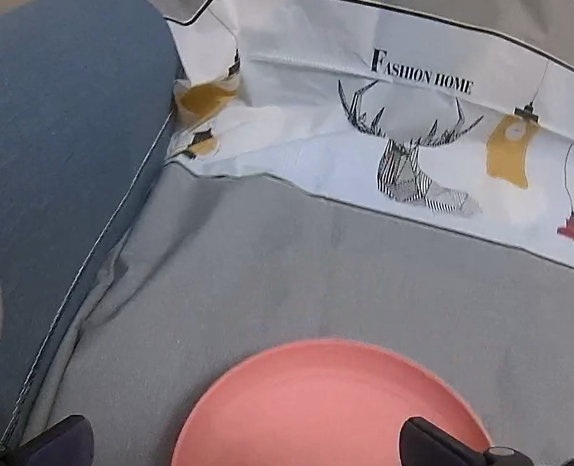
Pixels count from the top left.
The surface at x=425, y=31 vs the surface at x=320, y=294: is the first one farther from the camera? yep
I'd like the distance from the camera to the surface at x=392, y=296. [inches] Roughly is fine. around 15 in
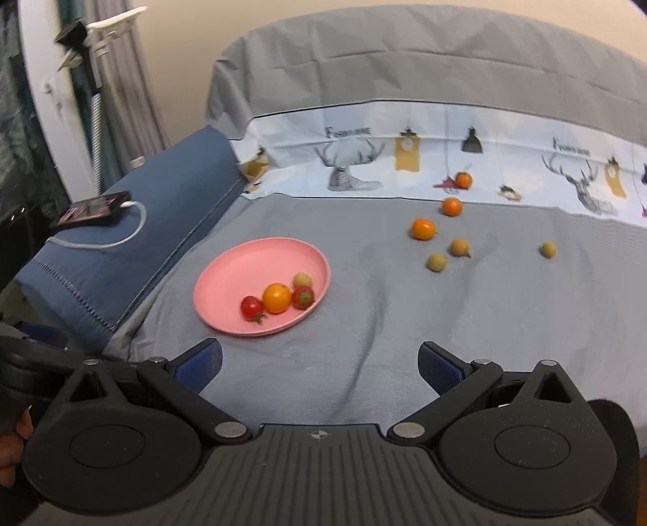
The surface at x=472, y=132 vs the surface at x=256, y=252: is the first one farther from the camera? yep
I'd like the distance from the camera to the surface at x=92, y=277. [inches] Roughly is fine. around 13 in
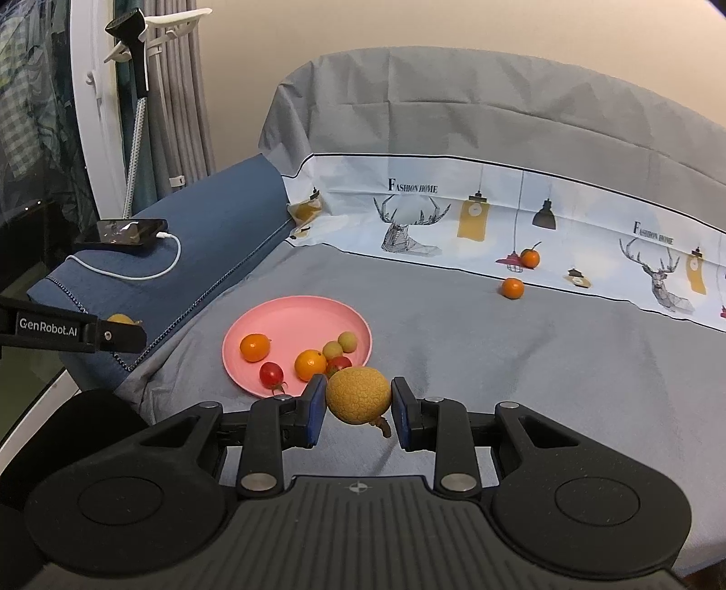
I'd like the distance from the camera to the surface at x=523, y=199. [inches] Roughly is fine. around 26 in
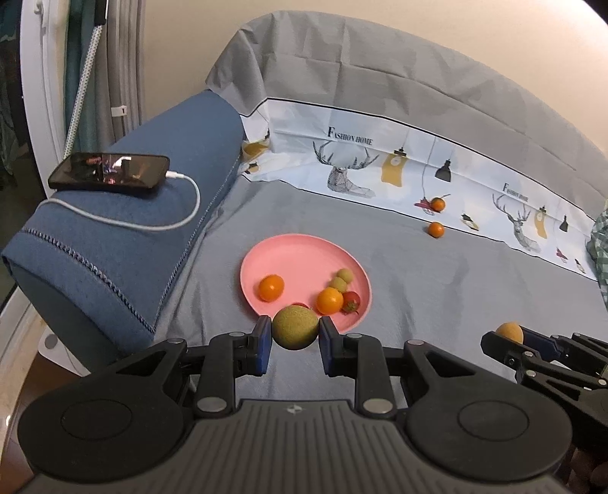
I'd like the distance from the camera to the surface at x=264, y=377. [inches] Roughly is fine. around 13 in
